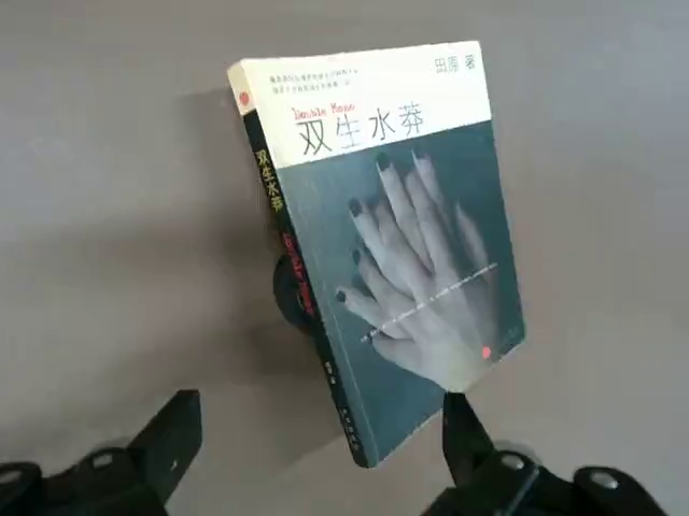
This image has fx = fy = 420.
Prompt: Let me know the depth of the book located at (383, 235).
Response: 23.2 cm.

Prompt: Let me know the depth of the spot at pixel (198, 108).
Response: 20.6 cm.

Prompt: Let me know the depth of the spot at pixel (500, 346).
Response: 29.0 cm.

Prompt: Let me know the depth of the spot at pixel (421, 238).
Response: 24.9 cm.

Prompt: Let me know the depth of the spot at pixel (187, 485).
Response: 22.0 cm.

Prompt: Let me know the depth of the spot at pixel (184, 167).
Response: 20.6 cm.

